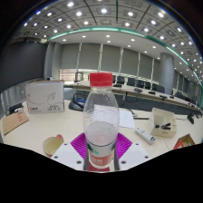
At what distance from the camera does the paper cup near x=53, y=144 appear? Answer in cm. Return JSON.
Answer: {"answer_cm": 17.5}
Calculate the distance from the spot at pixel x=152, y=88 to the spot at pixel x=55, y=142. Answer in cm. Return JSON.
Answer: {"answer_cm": 639.9}
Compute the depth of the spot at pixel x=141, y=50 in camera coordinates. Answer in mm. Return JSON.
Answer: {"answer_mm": 3831}
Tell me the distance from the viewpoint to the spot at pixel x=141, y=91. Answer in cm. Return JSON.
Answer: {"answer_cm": 163.0}
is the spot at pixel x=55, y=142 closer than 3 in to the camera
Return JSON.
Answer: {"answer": false}
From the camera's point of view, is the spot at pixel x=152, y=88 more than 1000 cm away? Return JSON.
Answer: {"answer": false}
